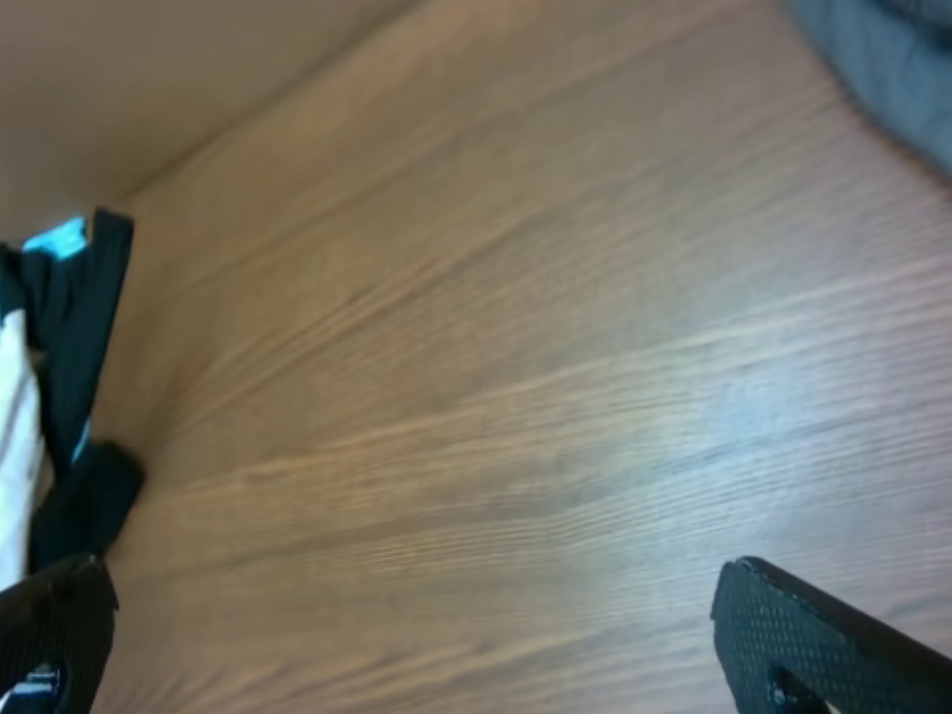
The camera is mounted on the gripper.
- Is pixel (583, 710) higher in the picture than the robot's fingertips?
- No.
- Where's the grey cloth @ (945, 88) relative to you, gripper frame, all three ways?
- Right: 0.267 metres; up: 0.060 metres; forward: 0.279 metres.
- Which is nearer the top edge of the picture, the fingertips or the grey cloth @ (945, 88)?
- The grey cloth @ (945, 88).
